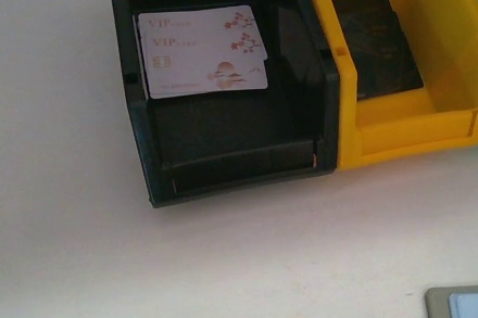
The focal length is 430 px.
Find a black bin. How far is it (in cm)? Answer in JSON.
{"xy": [204, 143], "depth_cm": 30.0}
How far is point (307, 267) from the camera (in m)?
0.29
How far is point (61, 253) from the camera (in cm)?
26.2
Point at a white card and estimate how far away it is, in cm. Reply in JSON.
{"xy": [210, 49], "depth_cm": 32.1}
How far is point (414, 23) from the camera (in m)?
0.35
